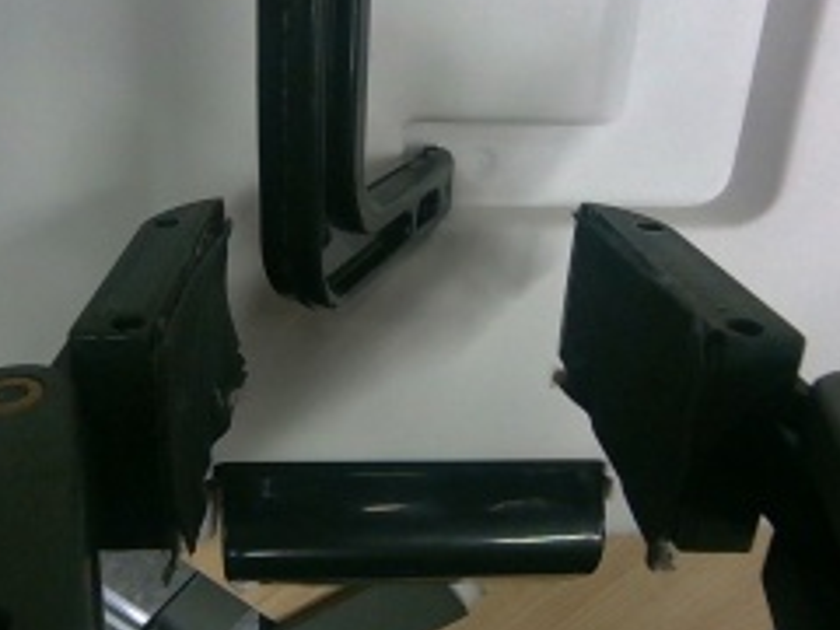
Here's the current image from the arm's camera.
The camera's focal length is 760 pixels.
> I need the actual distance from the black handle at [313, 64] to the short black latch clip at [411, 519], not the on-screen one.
Roughly 9.5 cm.
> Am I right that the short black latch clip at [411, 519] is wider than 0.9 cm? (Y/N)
Y.
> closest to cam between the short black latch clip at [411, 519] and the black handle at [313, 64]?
The black handle.
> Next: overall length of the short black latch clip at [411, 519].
Roughly 6.8 cm.
